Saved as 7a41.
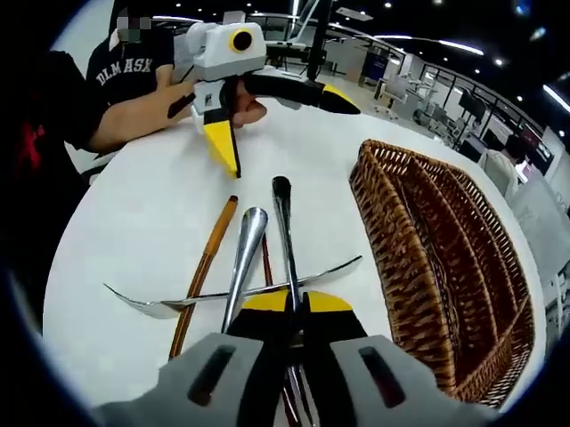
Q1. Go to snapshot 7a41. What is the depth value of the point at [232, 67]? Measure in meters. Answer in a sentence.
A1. I'd estimate 0.146 m.

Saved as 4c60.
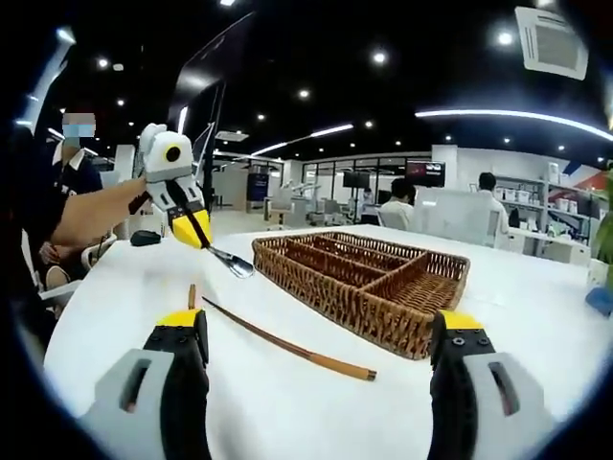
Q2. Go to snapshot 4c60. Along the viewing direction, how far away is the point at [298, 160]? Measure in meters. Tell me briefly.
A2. Around 5.355 m.

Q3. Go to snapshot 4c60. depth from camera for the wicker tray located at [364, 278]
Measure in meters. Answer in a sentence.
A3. That's 0.283 m.

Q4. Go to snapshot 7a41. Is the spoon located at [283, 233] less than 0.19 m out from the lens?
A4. yes

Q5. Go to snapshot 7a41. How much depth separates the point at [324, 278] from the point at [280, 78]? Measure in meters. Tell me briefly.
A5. Around 0.039 m, I think.

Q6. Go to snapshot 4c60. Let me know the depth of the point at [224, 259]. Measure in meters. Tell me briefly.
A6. About 0.176 m.

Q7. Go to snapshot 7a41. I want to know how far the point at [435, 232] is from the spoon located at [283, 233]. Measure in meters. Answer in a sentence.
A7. I'd say 0.165 m.

